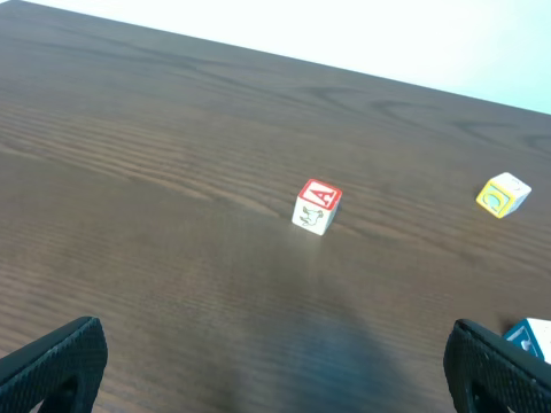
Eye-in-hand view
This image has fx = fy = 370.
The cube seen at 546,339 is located 0.24m from the end effector's fingertips.
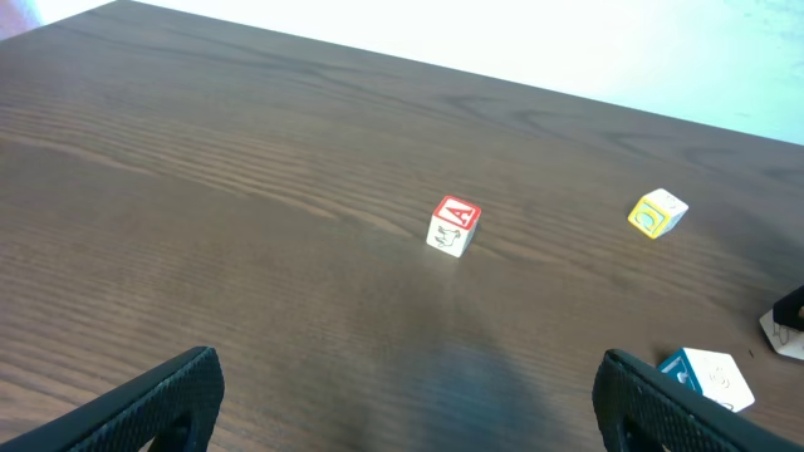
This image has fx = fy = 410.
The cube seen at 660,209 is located 0.35m from the end effector's fingertips.
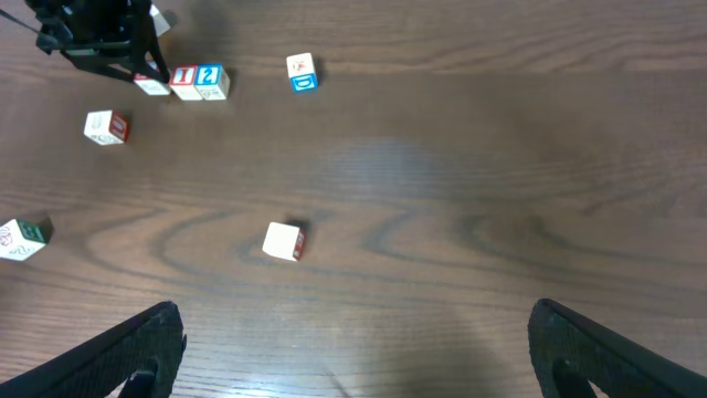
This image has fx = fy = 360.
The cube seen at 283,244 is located 0.27m from the end effector's fingertips.
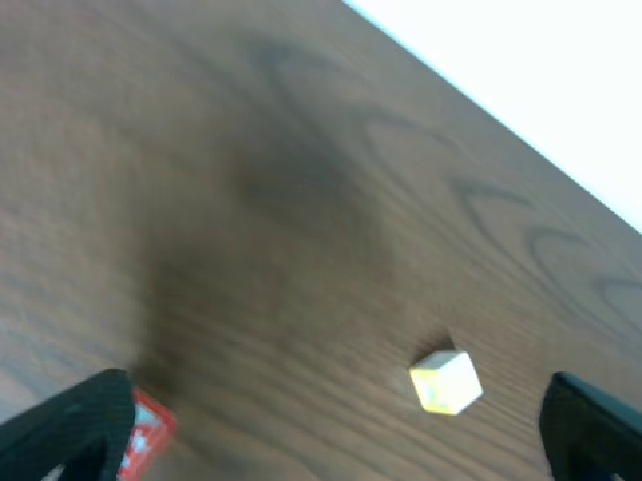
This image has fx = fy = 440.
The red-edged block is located 0.13m from the end effector's fingertips.
